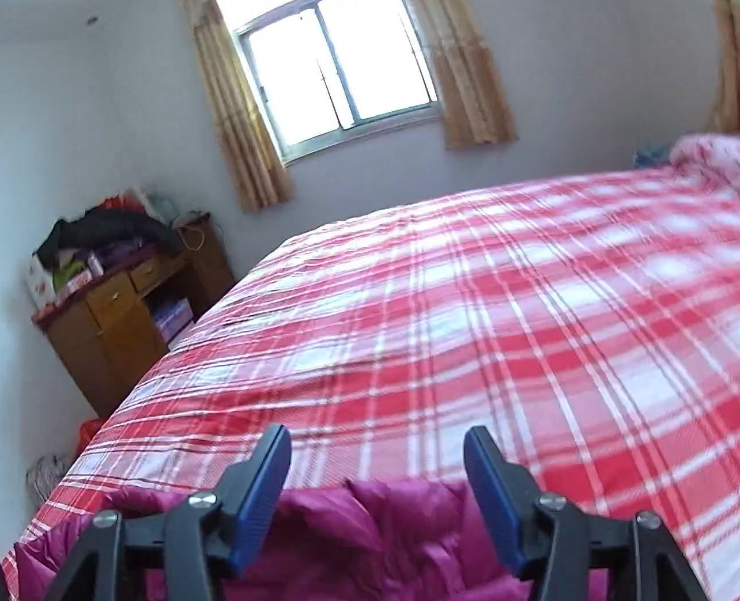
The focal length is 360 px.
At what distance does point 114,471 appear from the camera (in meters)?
0.32

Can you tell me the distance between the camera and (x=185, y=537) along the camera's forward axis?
55 millimetres

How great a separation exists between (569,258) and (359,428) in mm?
392

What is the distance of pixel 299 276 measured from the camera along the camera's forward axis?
0.78 m

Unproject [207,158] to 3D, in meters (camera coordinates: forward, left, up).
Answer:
(1.967, 1.020, 0.929)

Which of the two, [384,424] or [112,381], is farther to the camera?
[112,381]

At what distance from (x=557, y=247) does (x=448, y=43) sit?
1.52 meters

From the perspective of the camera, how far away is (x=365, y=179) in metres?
1.94

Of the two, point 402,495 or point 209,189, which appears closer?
point 402,495

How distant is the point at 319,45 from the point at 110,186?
5.170 feet

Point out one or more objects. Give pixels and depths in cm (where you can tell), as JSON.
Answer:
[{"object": "curtained window", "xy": [336, 57]}, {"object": "jacket", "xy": [381, 581], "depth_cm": 15.0}]

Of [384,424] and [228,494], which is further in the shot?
[384,424]

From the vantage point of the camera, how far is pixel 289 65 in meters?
1.75

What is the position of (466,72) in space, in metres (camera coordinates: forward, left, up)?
(1.474, -0.476, 1.163)

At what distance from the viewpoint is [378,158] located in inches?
74.02

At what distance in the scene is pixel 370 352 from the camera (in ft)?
1.31

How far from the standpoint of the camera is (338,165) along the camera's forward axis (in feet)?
6.32

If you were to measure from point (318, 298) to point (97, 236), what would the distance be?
1.54 metres
